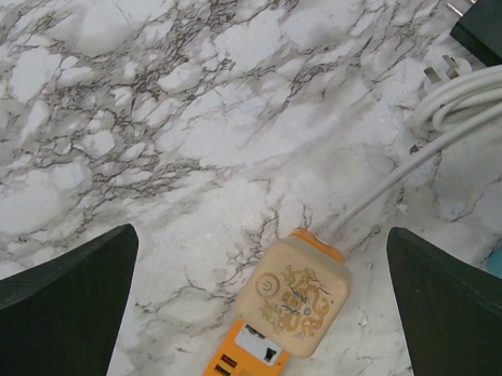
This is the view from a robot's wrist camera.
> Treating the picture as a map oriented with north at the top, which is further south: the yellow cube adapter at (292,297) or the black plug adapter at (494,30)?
The yellow cube adapter.
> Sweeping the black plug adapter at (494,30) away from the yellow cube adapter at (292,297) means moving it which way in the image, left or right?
Right.
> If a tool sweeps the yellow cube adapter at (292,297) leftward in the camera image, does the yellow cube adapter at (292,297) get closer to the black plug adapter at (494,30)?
No.
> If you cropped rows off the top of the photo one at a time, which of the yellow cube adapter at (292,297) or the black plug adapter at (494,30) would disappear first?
The black plug adapter.
